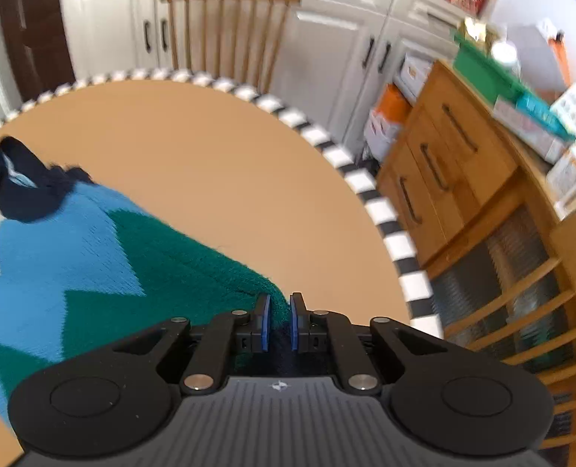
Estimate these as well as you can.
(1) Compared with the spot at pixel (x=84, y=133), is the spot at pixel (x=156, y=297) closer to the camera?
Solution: yes
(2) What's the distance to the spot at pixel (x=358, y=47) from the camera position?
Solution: Around 0.947 m.
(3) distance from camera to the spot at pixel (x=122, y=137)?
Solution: It's roughly 0.312 m from the lens.
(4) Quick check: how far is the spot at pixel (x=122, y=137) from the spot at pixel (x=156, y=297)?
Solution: Roughly 0.250 m.
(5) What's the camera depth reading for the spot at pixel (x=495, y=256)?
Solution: I'd estimate 0.530 m.
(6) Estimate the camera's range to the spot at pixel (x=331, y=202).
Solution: Approximately 0.302 m.
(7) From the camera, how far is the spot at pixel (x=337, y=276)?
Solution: 0.256 m or so.
